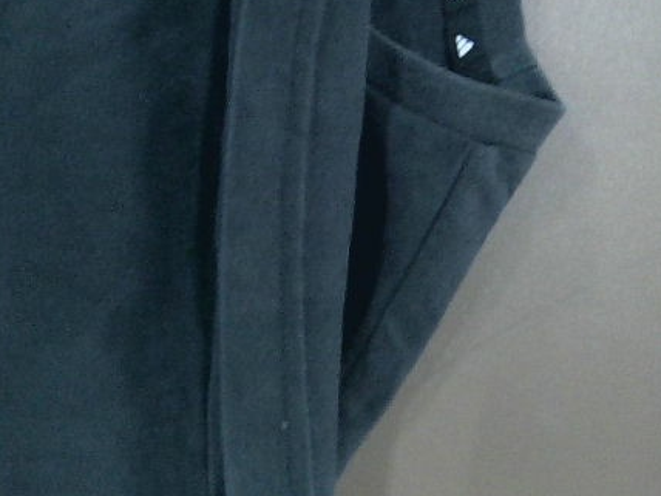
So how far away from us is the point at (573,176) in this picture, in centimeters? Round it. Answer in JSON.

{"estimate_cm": 21}

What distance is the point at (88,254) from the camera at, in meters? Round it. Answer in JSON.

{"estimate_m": 0.19}

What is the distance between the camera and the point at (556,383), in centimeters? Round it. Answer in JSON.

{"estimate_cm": 20}

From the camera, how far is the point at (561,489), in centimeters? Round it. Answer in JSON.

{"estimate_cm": 20}

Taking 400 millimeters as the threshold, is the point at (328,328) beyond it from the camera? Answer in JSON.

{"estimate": false}

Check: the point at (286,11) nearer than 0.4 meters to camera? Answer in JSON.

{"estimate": true}

